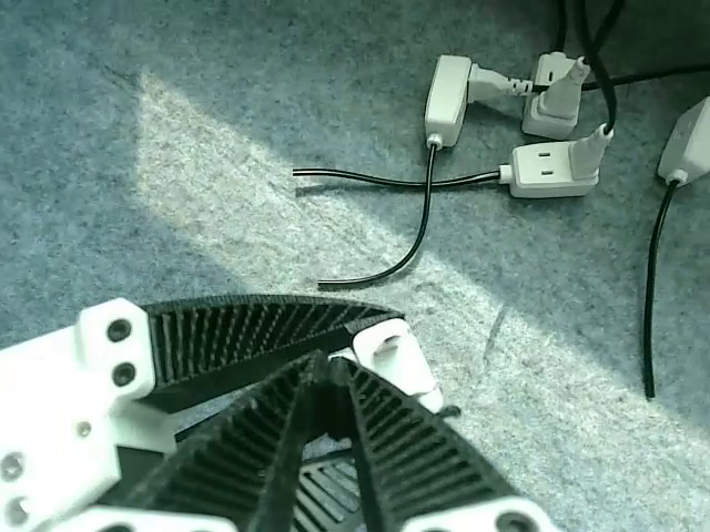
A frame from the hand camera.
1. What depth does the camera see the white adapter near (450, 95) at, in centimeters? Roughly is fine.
Roughly 29 centimeters.
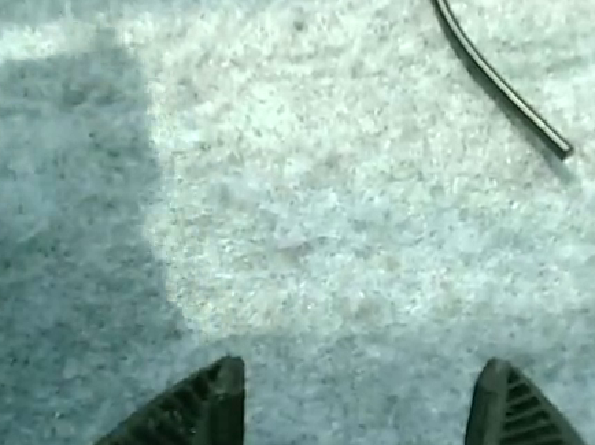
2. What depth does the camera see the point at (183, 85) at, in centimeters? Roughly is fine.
Roughly 15 centimeters.
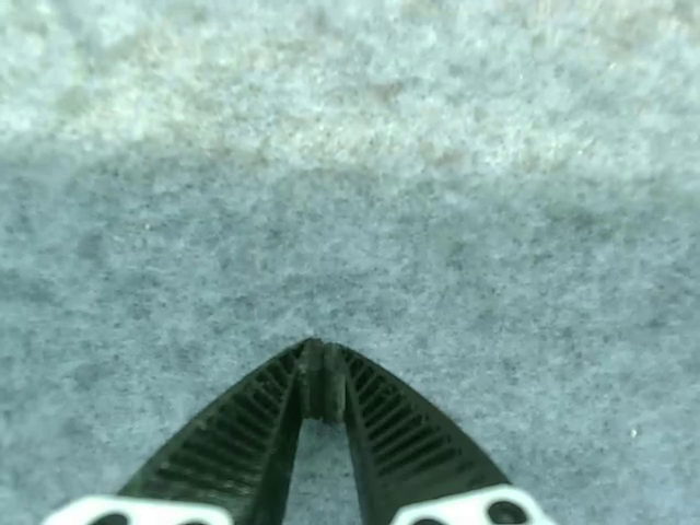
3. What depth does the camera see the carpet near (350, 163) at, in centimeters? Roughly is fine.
Roughly 11 centimeters.
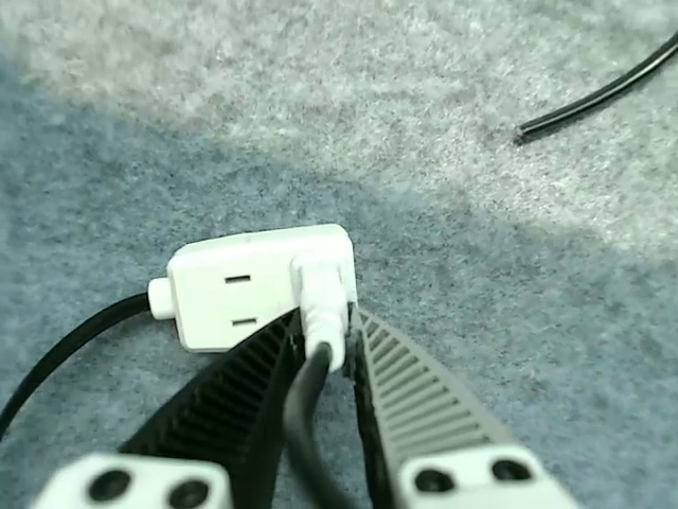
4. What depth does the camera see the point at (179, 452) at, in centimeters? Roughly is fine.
Roughly 8 centimeters.
